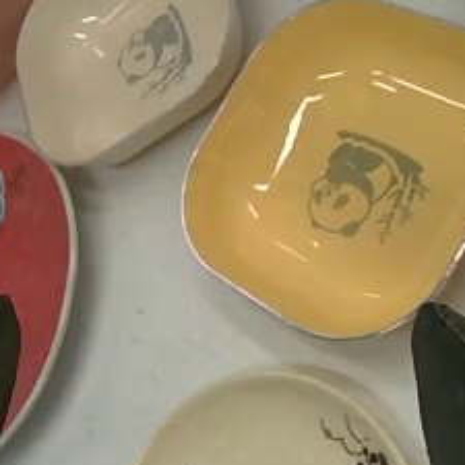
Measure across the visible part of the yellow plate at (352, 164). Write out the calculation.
Real span ≈ 14.4 cm
Edge pixels: (265, 307), (438, 19)
Span in pixels = sqrt((438 - 265)^2 + (307 - 19)^2) = 336 px
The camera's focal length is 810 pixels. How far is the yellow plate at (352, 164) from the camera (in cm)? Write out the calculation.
Depth = focal length * real span / span in pixels = 810 * 14.4 / 336 = 34.7 cm
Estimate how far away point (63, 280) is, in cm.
42.6
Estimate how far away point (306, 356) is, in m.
0.368
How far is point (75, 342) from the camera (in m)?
0.444
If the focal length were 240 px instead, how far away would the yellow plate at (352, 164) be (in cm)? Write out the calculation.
Depth = focal length * real span / span in pixels = 240 * 14.4 / 336 = 10.3 cm
